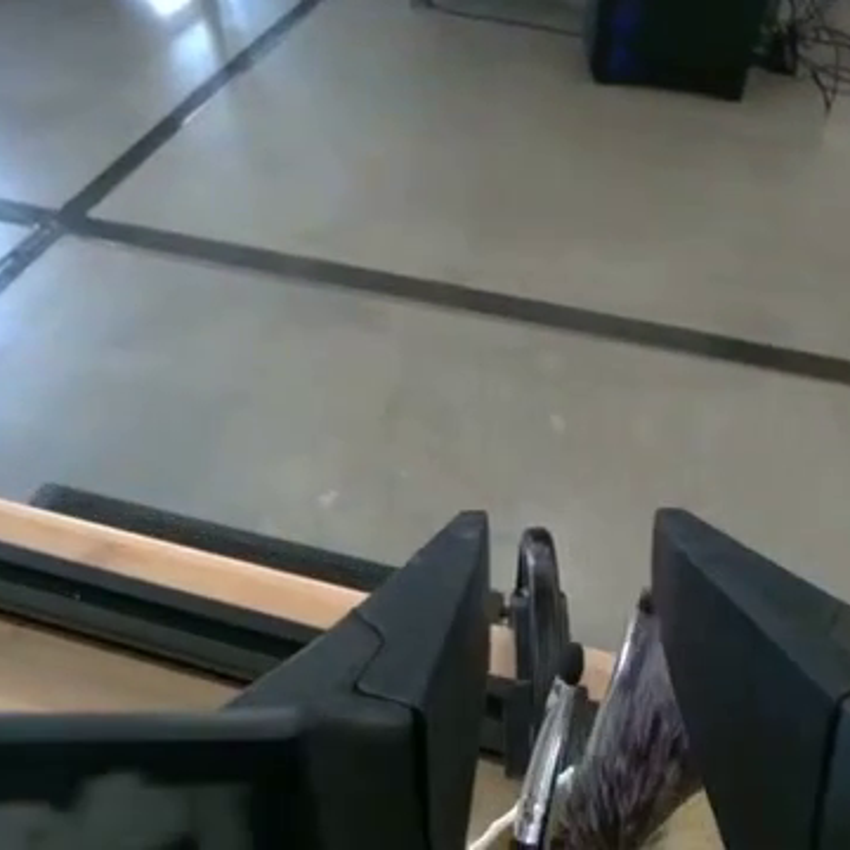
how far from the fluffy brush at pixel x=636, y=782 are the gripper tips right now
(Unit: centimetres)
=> 3.6 cm
